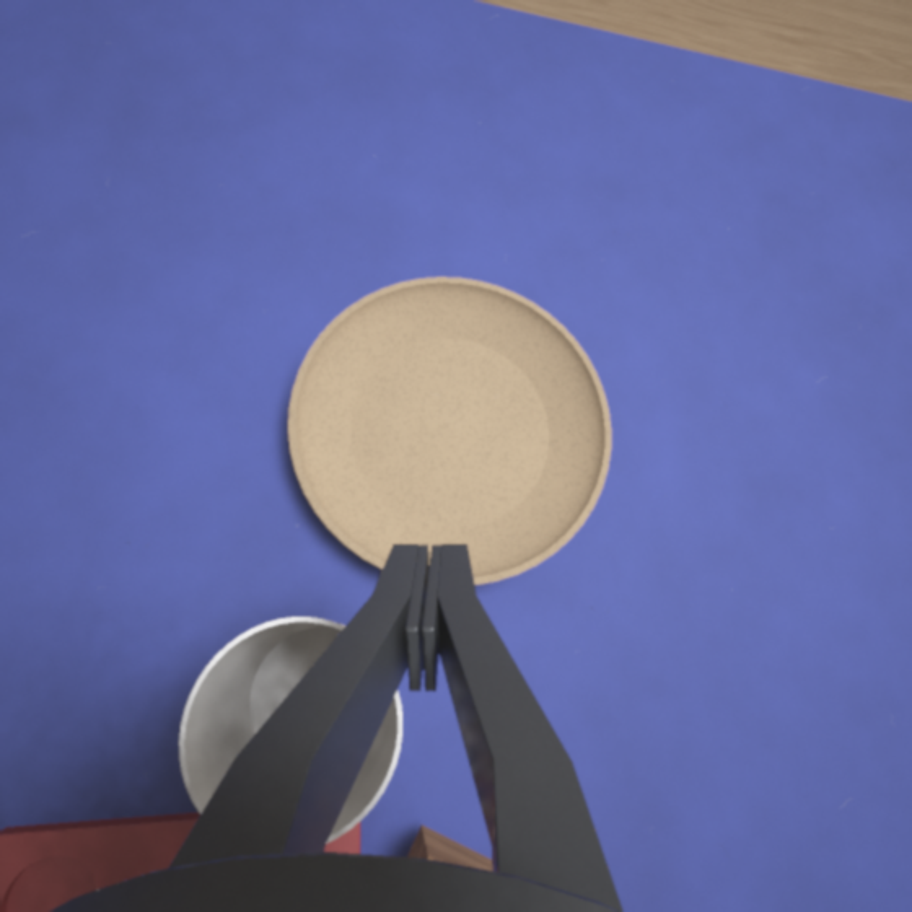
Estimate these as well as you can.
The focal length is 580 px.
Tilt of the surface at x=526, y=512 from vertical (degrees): 69
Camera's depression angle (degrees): 73
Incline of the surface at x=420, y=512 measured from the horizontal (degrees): 0
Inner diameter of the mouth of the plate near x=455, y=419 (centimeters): 13.4
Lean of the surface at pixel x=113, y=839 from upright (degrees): 90
